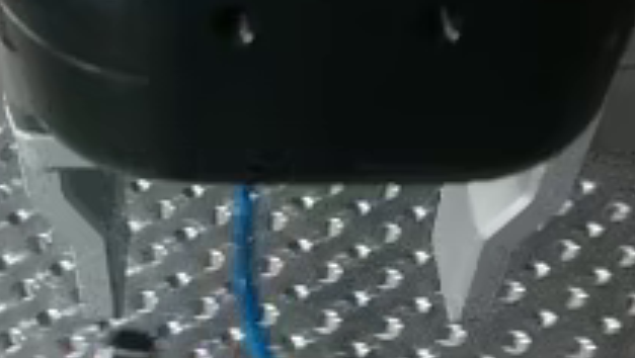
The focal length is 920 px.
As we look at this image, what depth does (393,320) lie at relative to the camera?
11.90 inches

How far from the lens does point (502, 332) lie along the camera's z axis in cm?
30.2

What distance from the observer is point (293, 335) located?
0.295m

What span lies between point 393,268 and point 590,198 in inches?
3.19

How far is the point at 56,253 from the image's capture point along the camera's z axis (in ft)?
1.008

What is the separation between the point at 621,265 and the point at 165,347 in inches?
6.19

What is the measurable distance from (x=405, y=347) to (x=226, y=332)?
57 mm

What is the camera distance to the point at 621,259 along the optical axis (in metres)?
0.331

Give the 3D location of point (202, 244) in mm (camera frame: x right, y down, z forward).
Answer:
(-40, 22, 316)

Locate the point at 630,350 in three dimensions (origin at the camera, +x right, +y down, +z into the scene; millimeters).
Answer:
(99, 55, 303)

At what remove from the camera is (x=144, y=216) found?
322 millimetres

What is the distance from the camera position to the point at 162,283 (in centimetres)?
30.3

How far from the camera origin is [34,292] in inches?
11.78

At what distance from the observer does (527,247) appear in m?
0.328

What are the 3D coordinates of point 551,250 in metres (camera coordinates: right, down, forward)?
(0.080, 0.025, 0.327)
